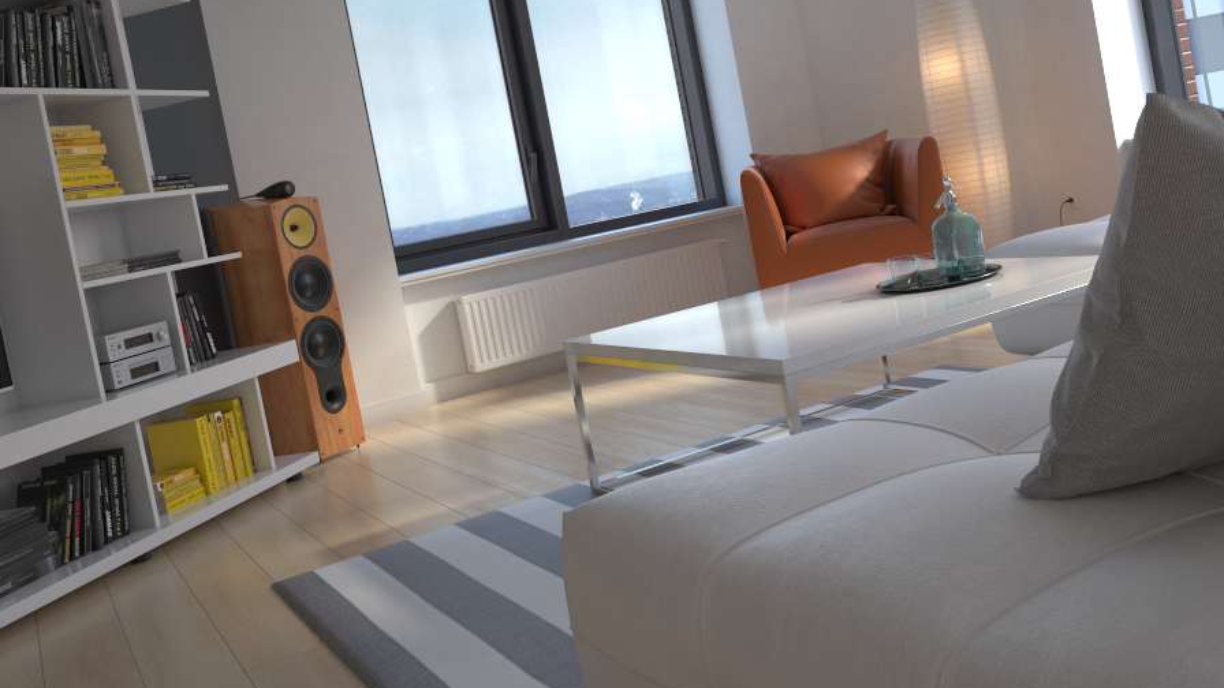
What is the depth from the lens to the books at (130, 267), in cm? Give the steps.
Edges: (80, 275), (180, 255)
Real size across the view: about 34.3 cm
Size in the image = sqrt((180 - 80)^2 + (275 - 255)^2) = 102 px
Focal length: about 1210 px
Depth = focal length * real size / size in the image = 1210 * 34.3 / 102 = 406.9 cm
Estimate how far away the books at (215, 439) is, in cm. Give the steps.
Edges: (189, 410), (224, 486)
Real size across the view: about 28.7 cm
Size in the image = sqrt((224 - 189)^2 + (486 - 410)^2) = 84 px
Depth = focal length * real size / size in the image = 1210 * 28.7 / 84 = 413.4 cm
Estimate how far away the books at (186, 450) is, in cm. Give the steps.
Edges: (190, 416), (208, 493)
Real size across the view: about 26.6 cm
Size in the image = sqrt((208 - 190)^2 + (493 - 416)^2) = 79 px
Depth = focal length * real size / size in the image = 1210 * 26.6 / 79 = 407.4 cm
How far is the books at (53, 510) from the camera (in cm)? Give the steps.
Edges: (62, 471), (62, 562)
Real size across the view: about 26.3 cm
Size in the image = 562 - 471 = 91 px
Depth = focal length * real size / size in the image = 1210 * 26.3 / 91 = 349.7 cm
